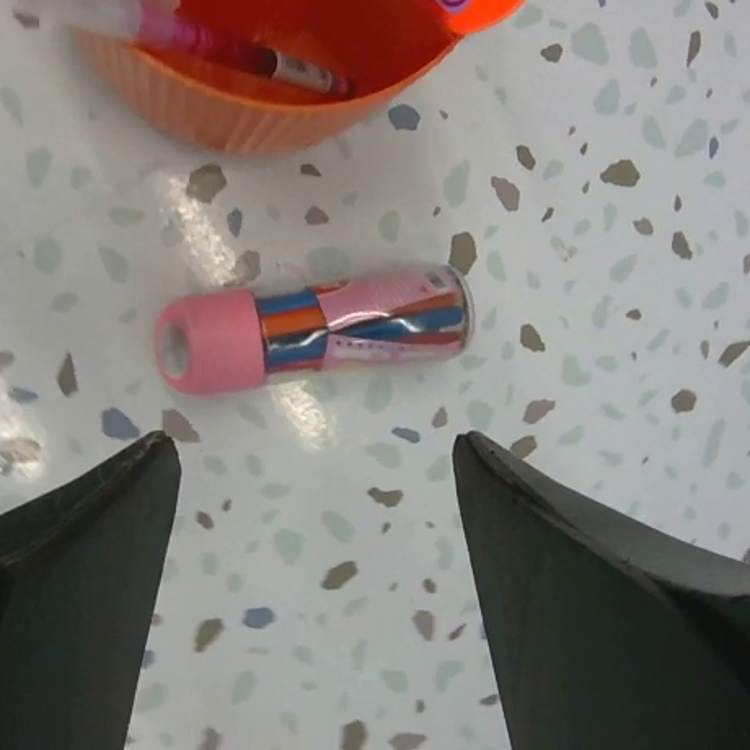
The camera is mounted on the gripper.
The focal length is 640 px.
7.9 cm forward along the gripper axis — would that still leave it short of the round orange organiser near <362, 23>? Yes.
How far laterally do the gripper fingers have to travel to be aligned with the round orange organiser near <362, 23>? Right by 1.5 cm.
